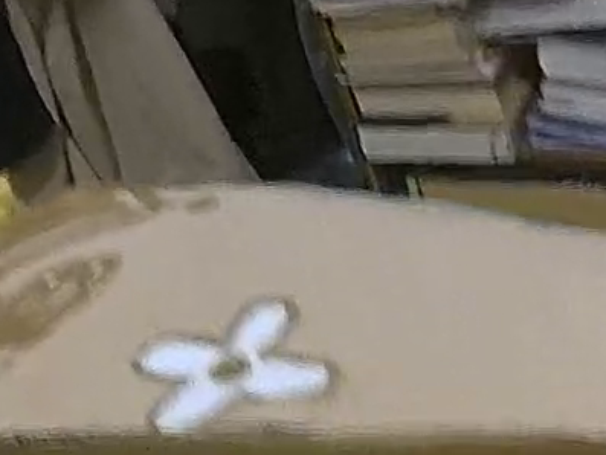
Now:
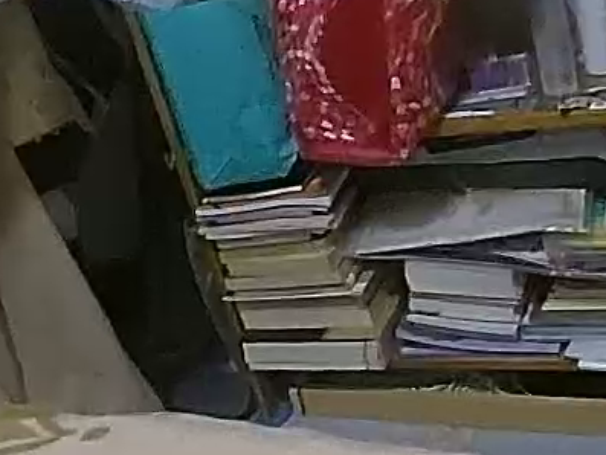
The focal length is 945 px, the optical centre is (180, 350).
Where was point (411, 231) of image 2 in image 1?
[545, 11]
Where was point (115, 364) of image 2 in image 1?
[219, 148]
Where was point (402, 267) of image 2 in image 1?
[535, 50]
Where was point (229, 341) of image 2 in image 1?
[344, 126]
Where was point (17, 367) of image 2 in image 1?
[112, 152]
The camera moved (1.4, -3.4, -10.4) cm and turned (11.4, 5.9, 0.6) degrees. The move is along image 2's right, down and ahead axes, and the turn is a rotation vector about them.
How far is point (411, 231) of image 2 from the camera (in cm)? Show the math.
Match in image 1: (545, 11)
Lens distortion: too large to triangulate
Estimated depth ≈ 114.7 cm
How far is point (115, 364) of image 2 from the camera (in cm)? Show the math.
Match in image 1: (219, 148)
Lens distortion: small
Without the rotation = (219, 148) rotated by (-11.4, -5.9, -0.6) degrees = (120, 339)
Disparity in y = 339 − 364 = -25 px
Pixels from centre = 339 − 350 = -11 px
Depth = (focal length × move down − pixels from centre × move ahead) / disparity = (945 × (-3.4) − (-11) × (-10.4)) / (-25) = (-3213 − 114.4) / (-25) = -3327.4 / (-25) = 133.1 cm
